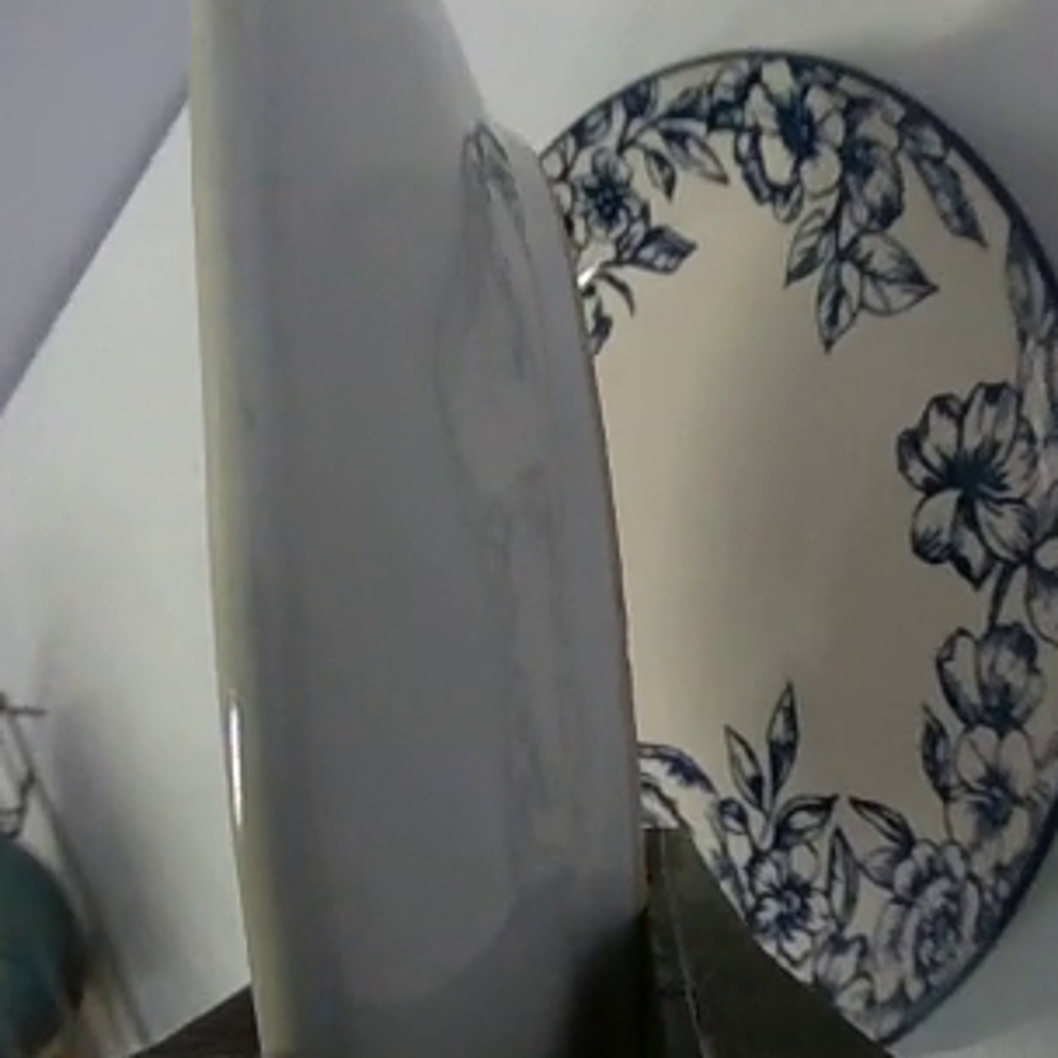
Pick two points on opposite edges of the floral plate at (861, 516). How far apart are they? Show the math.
Physical span ≈ 18.1 cm
Edges: (783, 54), (932, 1011)
Apparent span = sqrt((932 - 783)^2 + (1011 - 54)^2) = 969 px
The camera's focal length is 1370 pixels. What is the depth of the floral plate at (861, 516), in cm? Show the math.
Depth = focal length * physical span / apparent span = 1370 * 18.1 / 969 = 25.6 cm
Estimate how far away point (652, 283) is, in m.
0.315
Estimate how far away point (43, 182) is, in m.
0.584
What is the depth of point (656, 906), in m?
0.117
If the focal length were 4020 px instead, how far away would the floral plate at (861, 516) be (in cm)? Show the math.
Depth = focal length * physical span / apparent span = 4020 * 18.1 / 969 = 75.1 cm
